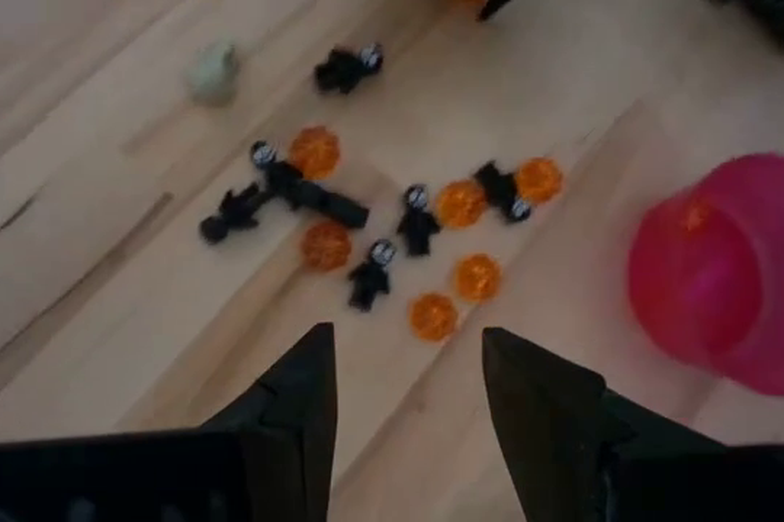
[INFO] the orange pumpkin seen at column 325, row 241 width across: 2.3 cm.
